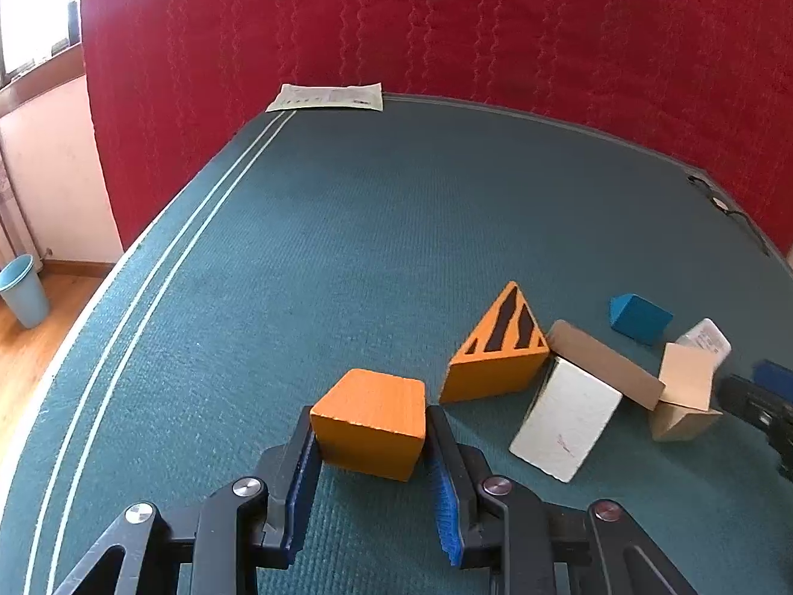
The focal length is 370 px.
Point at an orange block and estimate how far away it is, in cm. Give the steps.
Location: (368, 422)
Endpoints: (311, 411), (425, 433)
Span in the image = sqrt((425 - 311)^2 + (433 - 411)^2) = 116 px
Real span ≈ 3.1 cm
Distance from the camera = focal length * real span / span in the image = 370 * 3.1 / 116 = 9.9 cm
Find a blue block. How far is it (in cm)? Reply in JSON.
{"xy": [633, 316], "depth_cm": 16.5}
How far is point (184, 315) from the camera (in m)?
0.170
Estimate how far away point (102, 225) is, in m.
1.179
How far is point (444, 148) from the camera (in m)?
0.324
